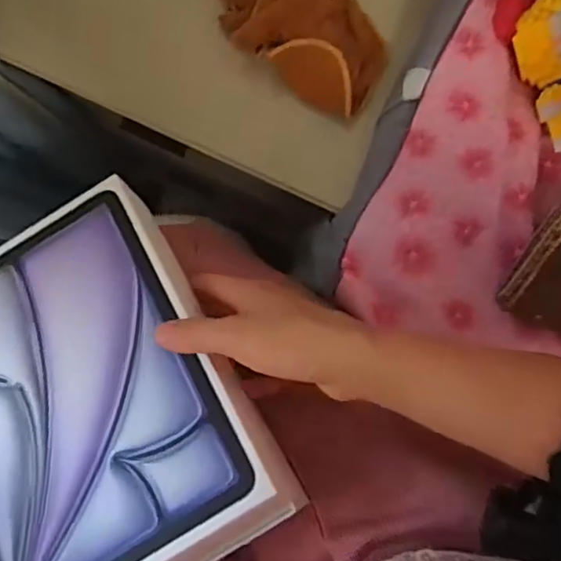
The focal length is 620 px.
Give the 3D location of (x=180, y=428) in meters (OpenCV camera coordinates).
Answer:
(-0.062, 0.092, 0.385)

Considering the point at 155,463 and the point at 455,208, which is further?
the point at 455,208

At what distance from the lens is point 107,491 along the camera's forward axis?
1.254 feet

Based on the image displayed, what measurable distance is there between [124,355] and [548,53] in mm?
368

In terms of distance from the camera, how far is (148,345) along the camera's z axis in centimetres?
41.3

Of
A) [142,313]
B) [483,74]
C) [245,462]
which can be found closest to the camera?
[245,462]

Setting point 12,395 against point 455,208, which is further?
point 455,208

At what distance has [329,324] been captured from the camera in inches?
13.80

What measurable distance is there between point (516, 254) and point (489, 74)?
0.460ft

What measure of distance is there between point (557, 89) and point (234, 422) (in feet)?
1.103

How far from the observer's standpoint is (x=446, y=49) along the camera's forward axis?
47.4 cm

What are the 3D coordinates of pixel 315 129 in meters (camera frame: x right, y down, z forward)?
(0.041, -0.172, 0.714)

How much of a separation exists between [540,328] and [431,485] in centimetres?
16.5

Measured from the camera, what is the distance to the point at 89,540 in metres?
0.373

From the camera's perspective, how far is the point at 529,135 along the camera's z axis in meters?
0.483

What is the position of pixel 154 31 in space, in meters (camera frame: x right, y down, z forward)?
(-0.150, -0.295, 0.752)

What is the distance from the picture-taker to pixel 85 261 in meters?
0.447

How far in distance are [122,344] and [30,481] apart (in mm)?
102

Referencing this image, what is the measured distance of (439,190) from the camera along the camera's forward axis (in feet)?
1.597

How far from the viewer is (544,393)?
325 millimetres

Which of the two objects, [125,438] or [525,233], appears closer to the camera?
[125,438]

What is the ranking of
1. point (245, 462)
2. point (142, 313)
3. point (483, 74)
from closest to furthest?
point (245, 462)
point (142, 313)
point (483, 74)

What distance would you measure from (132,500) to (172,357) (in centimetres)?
9.0
